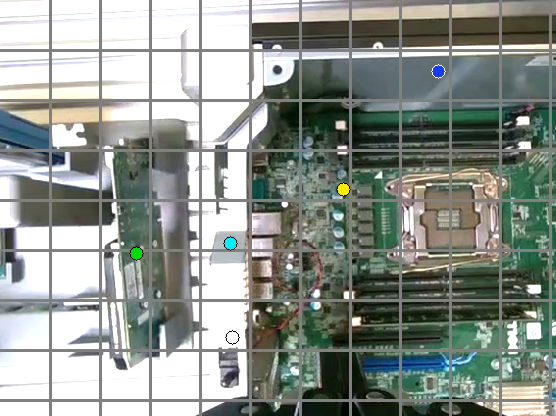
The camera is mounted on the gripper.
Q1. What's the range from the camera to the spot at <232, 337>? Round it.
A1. 21 centimetres

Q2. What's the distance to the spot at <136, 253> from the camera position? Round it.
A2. 32 centimetres

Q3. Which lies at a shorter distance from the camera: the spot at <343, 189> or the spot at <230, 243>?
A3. The spot at <230, 243>

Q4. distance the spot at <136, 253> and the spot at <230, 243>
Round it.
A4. 12 centimetres

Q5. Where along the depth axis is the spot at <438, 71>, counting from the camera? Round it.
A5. 24 centimetres

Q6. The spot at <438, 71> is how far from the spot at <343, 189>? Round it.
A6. 14 centimetres

